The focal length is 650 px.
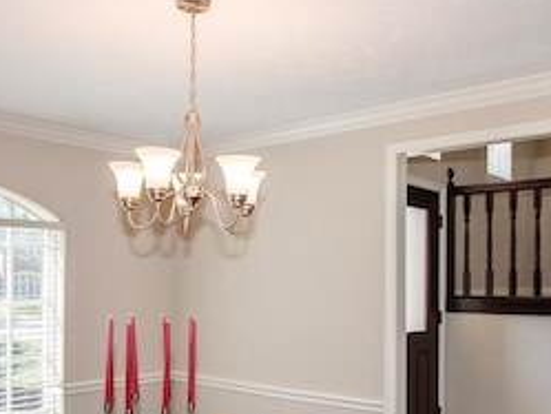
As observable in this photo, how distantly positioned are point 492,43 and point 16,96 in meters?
2.42

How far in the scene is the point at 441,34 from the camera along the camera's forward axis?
2.80 m

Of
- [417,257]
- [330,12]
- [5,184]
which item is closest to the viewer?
[330,12]

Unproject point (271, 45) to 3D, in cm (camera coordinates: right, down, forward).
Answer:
(-3, -67, 289)

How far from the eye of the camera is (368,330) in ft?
12.8

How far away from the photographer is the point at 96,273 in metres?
4.46

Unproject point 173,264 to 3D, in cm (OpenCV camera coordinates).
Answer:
(-79, 46, 497)

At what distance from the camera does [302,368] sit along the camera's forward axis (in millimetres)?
4162

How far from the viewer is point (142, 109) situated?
388 centimetres

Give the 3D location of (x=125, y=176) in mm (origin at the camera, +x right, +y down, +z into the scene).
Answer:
(-584, -109, 2513)

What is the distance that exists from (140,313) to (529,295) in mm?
3083

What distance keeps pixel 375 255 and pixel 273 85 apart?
119 centimetres

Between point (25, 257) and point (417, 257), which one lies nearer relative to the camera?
point (25, 257)

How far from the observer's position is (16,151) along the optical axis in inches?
161

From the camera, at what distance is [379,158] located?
3956 mm

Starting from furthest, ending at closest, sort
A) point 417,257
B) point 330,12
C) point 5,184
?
point 417,257 > point 5,184 > point 330,12

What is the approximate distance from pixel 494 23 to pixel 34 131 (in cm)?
281

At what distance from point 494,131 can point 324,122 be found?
3.43ft

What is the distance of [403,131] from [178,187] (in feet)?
5.87

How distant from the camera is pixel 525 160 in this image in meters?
6.66

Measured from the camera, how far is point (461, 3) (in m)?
2.50

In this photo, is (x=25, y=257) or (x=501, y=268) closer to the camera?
(x=25, y=257)

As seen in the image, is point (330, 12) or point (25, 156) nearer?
point (330, 12)
